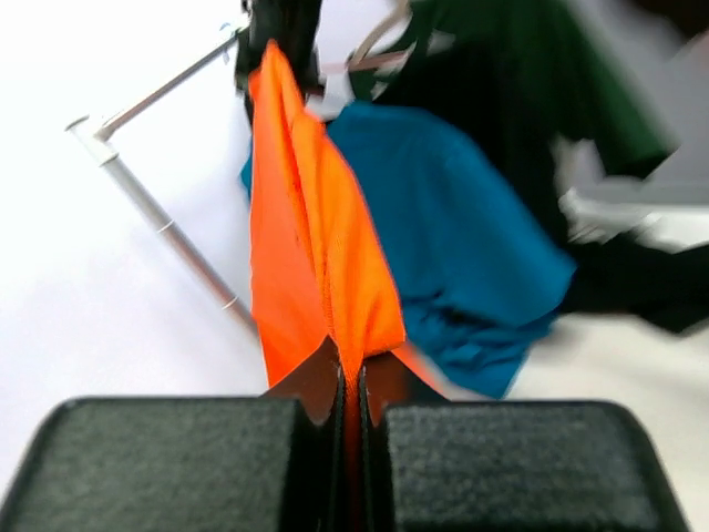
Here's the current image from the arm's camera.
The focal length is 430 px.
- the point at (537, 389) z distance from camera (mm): 496
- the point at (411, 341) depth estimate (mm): 647
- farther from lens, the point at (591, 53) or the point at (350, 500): point at (591, 53)
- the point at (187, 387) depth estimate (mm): 796
